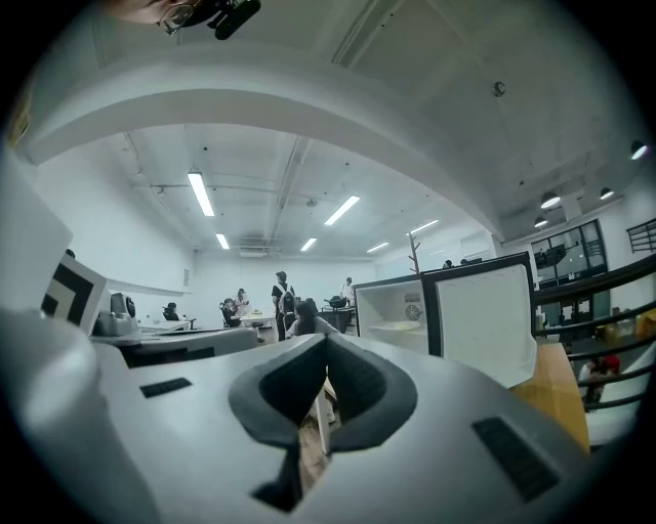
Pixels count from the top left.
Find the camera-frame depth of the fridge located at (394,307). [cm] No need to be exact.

76 cm.

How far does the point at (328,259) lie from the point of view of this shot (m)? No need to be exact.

6.29 m.

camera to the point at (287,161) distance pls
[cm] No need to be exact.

229 cm.

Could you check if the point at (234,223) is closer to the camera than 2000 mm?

No.

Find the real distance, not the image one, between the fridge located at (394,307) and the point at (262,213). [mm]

3946 mm.

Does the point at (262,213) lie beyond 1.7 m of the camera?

Yes.

